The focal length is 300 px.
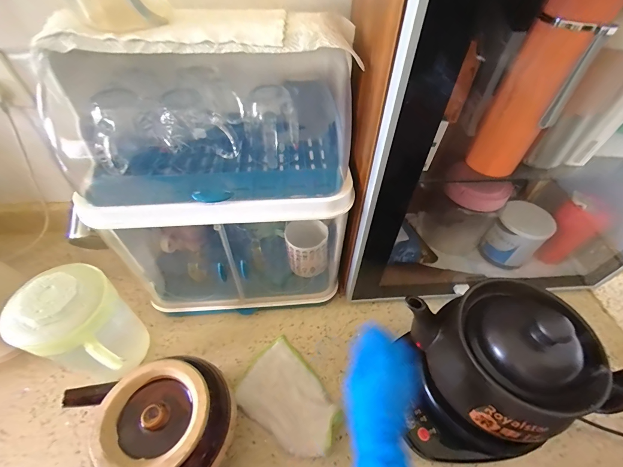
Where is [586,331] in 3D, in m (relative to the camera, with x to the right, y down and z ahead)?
(0.362, 0.129, 0.396)

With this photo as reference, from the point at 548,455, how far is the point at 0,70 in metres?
1.041

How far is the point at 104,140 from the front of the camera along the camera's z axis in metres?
0.376

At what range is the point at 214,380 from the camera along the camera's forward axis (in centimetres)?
44.4

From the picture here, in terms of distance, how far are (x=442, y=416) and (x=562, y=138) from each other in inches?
16.97

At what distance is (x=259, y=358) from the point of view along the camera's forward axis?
55.2cm

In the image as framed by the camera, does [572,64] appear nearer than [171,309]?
Yes

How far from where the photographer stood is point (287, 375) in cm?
52.9

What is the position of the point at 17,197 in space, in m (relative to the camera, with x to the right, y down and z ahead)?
(-0.667, -0.081, 0.681)

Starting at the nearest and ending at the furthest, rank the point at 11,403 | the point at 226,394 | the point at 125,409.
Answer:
the point at 125,409 → the point at 226,394 → the point at 11,403

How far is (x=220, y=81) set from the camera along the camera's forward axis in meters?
0.473

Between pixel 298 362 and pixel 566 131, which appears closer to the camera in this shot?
pixel 566 131

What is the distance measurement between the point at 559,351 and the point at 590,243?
1.273ft

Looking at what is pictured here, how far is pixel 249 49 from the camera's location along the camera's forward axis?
338 mm

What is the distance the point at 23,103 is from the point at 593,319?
113.9 centimetres

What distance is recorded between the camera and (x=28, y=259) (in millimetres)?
651

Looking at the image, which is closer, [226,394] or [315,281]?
[226,394]

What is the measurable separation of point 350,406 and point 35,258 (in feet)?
2.405

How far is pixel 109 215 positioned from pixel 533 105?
1.708 feet

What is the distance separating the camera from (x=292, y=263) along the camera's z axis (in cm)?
58.6

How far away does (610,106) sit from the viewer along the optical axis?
36.5 centimetres

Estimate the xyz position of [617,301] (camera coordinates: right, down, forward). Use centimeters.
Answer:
(61.7, 13.8, 60.6)

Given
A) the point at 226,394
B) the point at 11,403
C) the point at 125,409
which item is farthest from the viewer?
the point at 11,403
